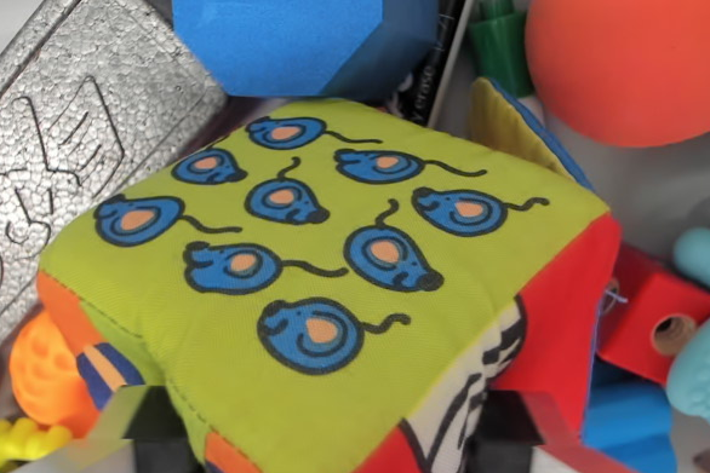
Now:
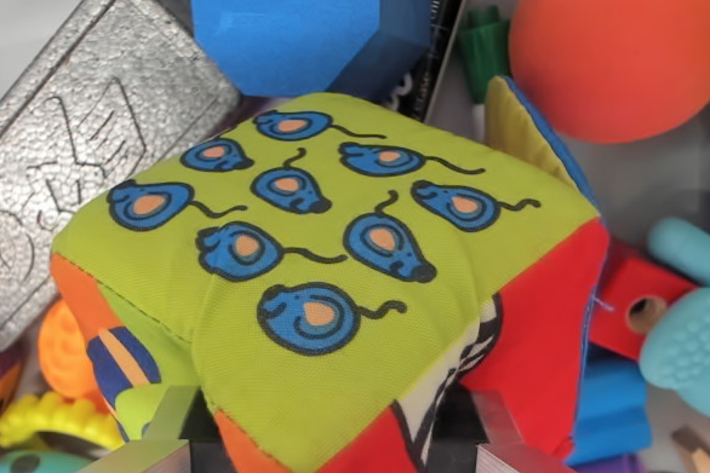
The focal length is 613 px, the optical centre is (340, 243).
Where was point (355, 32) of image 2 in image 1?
[355, 23]
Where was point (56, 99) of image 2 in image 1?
[24, 100]
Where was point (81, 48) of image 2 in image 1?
[52, 43]
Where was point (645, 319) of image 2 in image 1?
[672, 341]
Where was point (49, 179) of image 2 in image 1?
[18, 187]
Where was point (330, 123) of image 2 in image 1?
[324, 130]
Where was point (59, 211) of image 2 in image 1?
[30, 222]
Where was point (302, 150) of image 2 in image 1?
[296, 159]
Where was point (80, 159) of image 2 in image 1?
[52, 165]
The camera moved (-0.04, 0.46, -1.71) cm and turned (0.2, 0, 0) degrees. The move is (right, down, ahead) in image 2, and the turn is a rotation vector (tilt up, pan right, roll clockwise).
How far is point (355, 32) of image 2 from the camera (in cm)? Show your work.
Match in image 1: (355, 23)
Lens distortion: small
Corrected for the turn = (355, 23) rotated by (-0.2, 0, 0) degrees = (355, 25)
Disparity in y = 25 − 32 = -7 px, too small to triangulate
Estimated depth ≈ 14.2 cm
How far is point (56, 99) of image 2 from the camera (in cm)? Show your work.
Match in image 1: (24, 100)
Lens distortion: small
Corrected for the turn = (24, 100) rotated by (-0.2, 0, 0) degrees = (24, 102)
Disparity in x = 24 − 56 = -32 px
Pixels from centre = 24 − 340 = -316 px
Depth = (focal length × move right − pixels from centre × move ahead) ÷ disparity = (613 × (-0.04) − (-316) × (-1.71)) ÷ (-32) = (-24.52 − 540.36) ÷ (-32) = -564.88 ÷ (-32) = 17.7 cm
